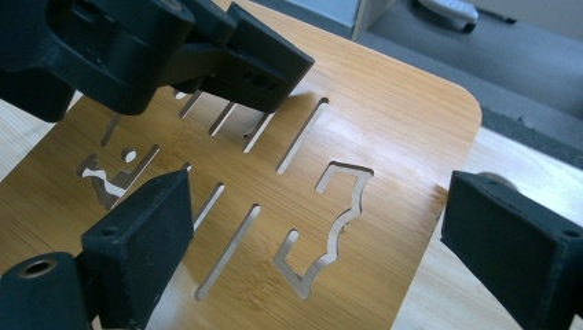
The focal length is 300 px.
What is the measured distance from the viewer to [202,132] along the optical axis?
4.06 inches

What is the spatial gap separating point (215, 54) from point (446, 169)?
7.3 centimetres

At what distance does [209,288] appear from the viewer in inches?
3.40

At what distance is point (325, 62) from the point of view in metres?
0.109

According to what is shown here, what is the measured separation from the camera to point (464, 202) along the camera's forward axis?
80mm

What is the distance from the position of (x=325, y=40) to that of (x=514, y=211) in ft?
0.304

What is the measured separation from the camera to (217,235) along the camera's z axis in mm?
91

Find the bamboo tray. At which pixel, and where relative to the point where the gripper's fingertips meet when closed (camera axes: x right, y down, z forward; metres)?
[385, 117], offset (0.022, -0.022, -0.015)

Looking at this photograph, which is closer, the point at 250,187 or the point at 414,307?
the point at 250,187

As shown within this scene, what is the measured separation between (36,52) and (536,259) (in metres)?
0.102

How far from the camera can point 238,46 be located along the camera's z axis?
84 millimetres

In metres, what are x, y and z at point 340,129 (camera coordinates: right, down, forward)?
(0.016, -0.011, 0.098)

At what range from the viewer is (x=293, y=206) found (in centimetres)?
9.1

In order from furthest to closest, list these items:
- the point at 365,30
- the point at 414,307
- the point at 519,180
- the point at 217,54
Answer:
the point at 365,30
the point at 519,180
the point at 414,307
the point at 217,54

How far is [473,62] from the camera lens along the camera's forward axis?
1.446 m

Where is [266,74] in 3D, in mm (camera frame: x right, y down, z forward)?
(-7, -27, 90)

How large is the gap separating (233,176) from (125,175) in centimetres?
3.7

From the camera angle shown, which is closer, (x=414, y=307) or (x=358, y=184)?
(x=358, y=184)
